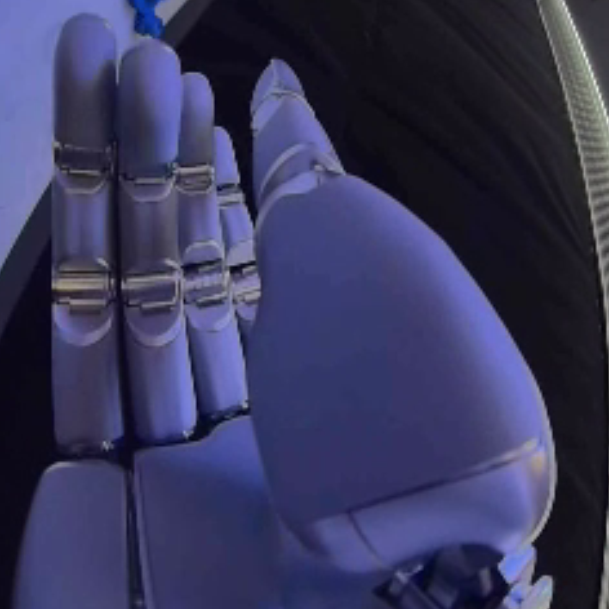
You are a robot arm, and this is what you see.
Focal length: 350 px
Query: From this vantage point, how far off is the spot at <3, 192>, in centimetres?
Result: I'd estimate 17.2 cm.
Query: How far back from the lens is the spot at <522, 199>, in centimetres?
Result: Depth: 130.9 cm.
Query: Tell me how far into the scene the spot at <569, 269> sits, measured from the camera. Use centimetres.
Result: Roughly 139.1 cm from the viewpoint.
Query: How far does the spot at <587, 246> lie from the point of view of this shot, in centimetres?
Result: I'd estimate 153.2 cm.
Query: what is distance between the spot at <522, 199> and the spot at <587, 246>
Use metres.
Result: I get 0.660 m.
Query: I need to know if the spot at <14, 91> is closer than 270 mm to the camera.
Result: yes
